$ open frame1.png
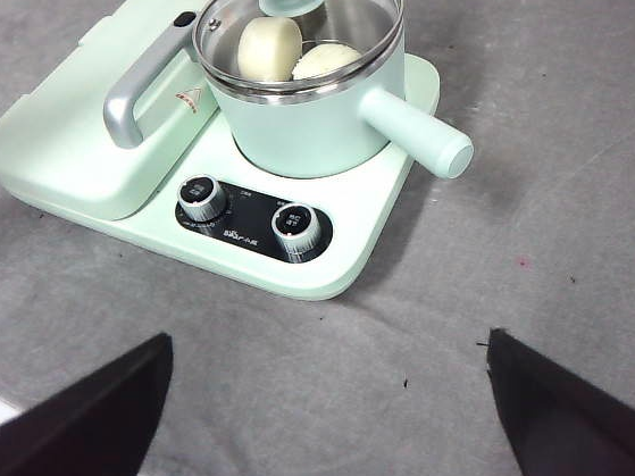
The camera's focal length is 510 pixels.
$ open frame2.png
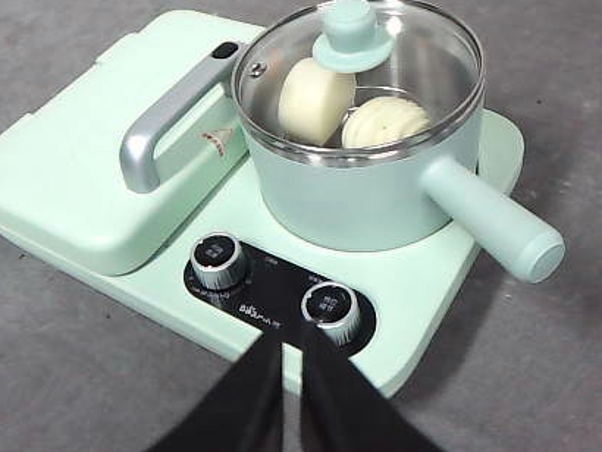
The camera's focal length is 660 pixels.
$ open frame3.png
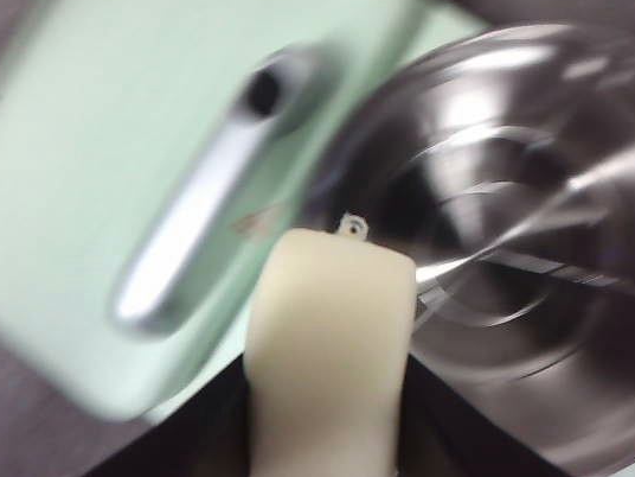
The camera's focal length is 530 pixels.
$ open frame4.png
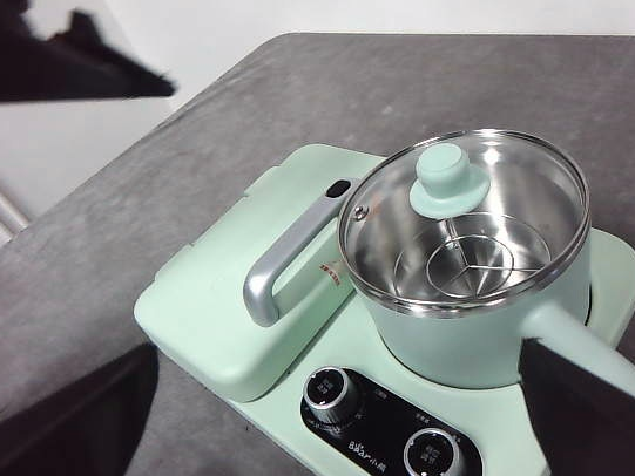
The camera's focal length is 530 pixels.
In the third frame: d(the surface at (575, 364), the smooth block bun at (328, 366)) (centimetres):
15.4
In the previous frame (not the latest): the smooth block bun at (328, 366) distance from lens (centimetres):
10.2
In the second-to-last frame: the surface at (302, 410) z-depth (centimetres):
10.1
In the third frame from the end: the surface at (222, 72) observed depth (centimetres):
46.2
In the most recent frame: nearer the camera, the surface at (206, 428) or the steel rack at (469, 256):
steel rack at (469, 256)
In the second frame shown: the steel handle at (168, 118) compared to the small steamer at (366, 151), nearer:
small steamer
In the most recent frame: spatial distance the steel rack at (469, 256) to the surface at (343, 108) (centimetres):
47.3
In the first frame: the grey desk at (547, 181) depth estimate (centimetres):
43.1
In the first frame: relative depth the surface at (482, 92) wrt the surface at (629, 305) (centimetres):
13.8
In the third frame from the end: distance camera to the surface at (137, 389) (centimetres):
44.8
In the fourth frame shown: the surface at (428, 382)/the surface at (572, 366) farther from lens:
surface at (428, 382)
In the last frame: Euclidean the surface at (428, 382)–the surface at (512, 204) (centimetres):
13.4
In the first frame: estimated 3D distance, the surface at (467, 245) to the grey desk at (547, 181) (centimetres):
9.4
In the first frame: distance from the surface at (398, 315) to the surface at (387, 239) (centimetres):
6.9
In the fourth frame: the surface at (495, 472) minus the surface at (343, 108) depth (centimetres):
-47.1
